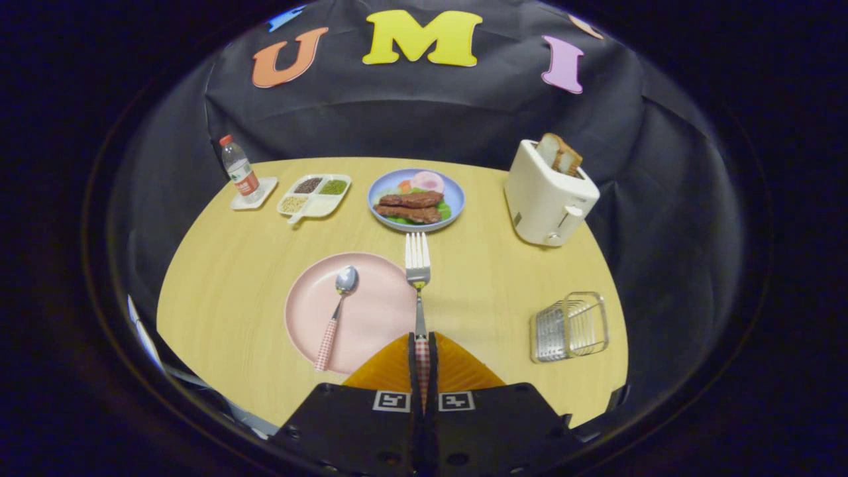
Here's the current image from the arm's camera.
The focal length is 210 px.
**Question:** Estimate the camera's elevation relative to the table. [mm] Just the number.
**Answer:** 312

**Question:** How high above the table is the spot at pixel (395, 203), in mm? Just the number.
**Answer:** 33

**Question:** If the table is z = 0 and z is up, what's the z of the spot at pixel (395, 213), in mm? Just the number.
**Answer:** 27

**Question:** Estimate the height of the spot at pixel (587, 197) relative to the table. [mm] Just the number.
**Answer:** 171

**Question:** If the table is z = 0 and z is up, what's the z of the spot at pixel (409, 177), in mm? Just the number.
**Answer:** 21

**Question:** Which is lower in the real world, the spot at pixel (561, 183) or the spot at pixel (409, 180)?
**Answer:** spot at pixel (409, 180)

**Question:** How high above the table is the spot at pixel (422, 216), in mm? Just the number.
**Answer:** 35

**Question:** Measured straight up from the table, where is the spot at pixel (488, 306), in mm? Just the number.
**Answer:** 0

